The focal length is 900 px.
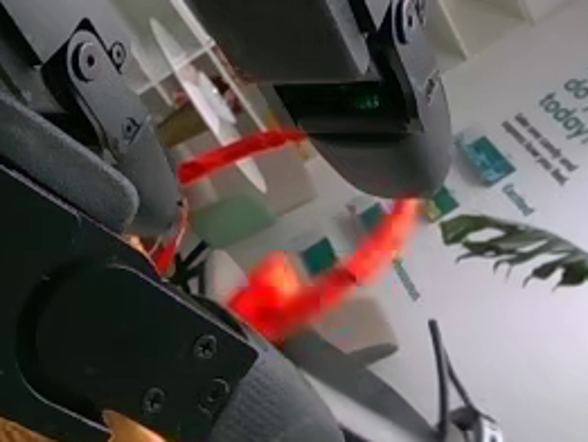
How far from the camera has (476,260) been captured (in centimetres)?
358.1

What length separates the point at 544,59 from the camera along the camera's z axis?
409.4cm

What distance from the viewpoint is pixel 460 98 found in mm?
4247

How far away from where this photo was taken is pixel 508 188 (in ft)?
12.224

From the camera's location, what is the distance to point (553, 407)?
300.5cm

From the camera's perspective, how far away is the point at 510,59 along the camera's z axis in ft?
13.884

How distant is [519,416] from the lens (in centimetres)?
305.8

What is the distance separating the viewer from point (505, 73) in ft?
13.727

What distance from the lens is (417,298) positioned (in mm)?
3622
